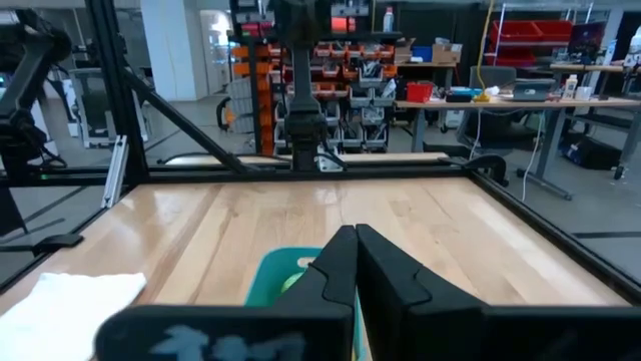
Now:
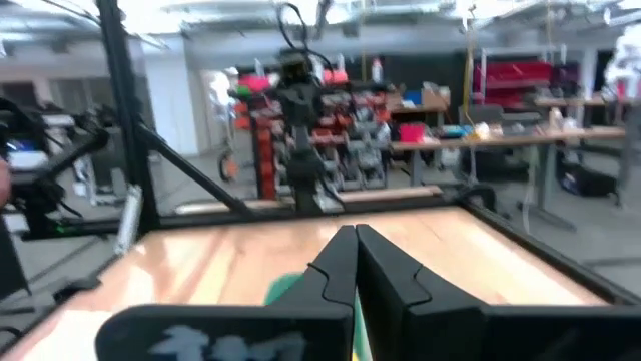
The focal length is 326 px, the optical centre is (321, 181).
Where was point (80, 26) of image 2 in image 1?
out of view
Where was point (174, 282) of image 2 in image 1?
[162, 242]
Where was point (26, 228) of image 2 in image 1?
[4, 173]
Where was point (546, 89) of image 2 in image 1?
[564, 53]
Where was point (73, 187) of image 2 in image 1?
[67, 126]
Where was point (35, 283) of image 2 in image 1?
[31, 222]
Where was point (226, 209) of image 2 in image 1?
[219, 164]
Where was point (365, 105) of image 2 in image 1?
[372, 59]
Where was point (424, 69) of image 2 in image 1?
[438, 24]
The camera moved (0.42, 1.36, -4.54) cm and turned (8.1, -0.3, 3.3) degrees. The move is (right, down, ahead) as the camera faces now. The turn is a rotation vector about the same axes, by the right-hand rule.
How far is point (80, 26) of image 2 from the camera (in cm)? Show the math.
Same point in image 1: out of view, so can't triangulate
Estimated depth ~ 434.9 cm
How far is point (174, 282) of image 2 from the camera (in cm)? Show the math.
Same point in image 1: (162, 242)
Lens distortion: small
With the camera's turn undone = (162, 242) rotated by (-8.1, 0.3, -3.3) degrees = (163, 301)
Parallax in y = 301 - 282 = 19 px
Pixels from centre = 301 - 181 = 120 px
Depth = (focal length * move down - pixels from centre * move ahead) / parallax = (326 * 1.36 - 120 * (-4.54)) / 19 = (443.36 - (-544.8)) / 19 = 988.16 / 19 = 52.0 cm
